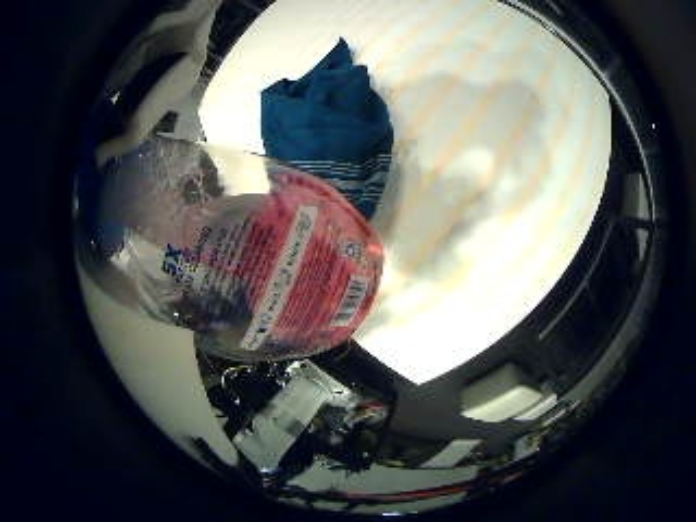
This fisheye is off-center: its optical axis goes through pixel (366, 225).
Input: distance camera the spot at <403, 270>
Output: 0.249 m
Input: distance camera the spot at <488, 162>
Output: 0.201 m
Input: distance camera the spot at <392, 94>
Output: 0.236 m
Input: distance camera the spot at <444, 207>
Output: 0.226 m
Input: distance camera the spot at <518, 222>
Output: 0.190 m
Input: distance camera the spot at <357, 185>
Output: 0.240 m
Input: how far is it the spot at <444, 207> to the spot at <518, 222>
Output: 0.120 m
